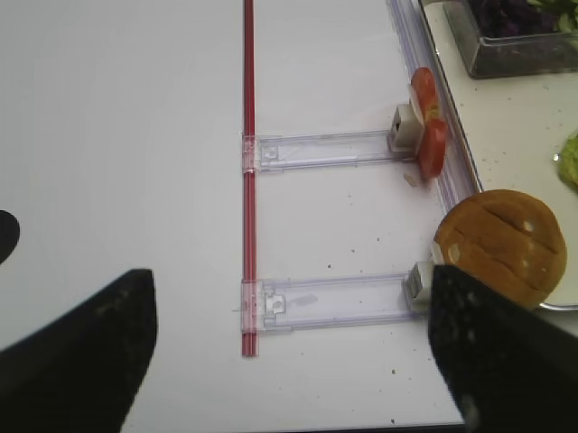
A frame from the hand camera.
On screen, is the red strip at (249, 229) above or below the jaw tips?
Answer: above
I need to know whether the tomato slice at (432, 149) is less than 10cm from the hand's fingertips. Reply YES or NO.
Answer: NO
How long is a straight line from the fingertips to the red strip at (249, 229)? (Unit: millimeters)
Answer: approx 244mm
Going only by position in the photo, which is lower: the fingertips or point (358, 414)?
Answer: point (358, 414)
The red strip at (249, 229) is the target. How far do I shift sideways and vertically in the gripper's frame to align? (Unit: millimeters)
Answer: left by 31mm, then down by 88mm
